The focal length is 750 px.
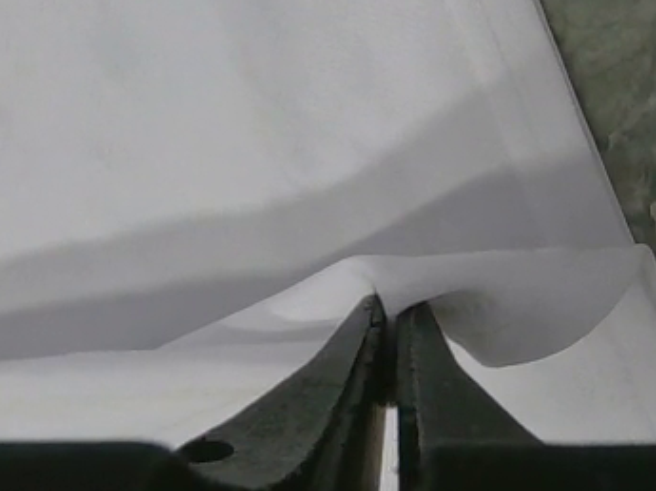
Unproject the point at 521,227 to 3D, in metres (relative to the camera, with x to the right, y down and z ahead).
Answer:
(0.048, -0.004, 0.181)

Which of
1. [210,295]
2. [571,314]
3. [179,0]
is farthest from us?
[210,295]

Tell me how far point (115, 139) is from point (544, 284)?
0.399 feet

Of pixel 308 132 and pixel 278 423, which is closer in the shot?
pixel 278 423

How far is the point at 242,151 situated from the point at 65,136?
2.07 inches

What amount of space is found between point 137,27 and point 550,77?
10.5cm

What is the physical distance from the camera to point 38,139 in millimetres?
218

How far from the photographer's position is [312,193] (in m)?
0.196

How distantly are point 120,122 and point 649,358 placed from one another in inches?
5.98

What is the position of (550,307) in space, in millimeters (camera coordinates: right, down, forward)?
(49, 14, 160)

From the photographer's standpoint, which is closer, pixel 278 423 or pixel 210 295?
pixel 278 423

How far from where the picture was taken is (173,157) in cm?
20.6

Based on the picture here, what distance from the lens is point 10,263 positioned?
23.8 cm

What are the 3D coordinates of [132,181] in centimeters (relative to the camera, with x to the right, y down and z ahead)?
(-5.3, -1.8, 21.3)

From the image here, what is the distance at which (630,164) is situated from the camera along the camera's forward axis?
16.7cm

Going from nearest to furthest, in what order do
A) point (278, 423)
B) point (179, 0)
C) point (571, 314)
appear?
point (278, 423), point (571, 314), point (179, 0)

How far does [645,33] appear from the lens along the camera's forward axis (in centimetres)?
15.6

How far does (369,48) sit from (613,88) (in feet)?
0.189

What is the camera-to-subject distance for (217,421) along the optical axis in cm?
23.2

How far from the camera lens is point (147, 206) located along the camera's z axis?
214 millimetres

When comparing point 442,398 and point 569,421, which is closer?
point 442,398

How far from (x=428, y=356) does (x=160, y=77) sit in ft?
0.403

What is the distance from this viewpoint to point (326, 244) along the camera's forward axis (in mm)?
200
